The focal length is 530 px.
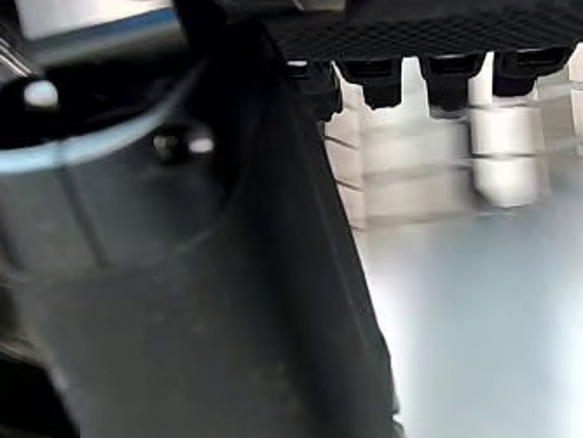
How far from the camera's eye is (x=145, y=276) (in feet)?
0.173

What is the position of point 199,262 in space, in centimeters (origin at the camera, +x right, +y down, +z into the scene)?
(-0.8, 0.4, 5.2)

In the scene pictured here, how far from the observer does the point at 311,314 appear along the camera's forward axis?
0.061m

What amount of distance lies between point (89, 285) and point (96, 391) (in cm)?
1.2

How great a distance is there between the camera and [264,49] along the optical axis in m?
0.064

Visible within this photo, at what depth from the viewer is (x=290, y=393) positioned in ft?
0.193

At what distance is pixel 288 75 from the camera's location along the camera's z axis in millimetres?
70

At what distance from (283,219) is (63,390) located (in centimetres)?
2.8

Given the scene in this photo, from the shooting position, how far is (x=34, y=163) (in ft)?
0.162

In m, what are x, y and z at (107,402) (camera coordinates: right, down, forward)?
(-0.018, 0.018, 0.059)

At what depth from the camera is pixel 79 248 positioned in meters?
0.052

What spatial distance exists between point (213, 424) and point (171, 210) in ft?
0.079

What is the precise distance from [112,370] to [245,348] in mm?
13

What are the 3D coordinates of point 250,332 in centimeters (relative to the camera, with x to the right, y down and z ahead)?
(-0.4, 1.1, 5.6)

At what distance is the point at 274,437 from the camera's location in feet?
0.196

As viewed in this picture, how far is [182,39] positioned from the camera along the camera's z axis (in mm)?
53
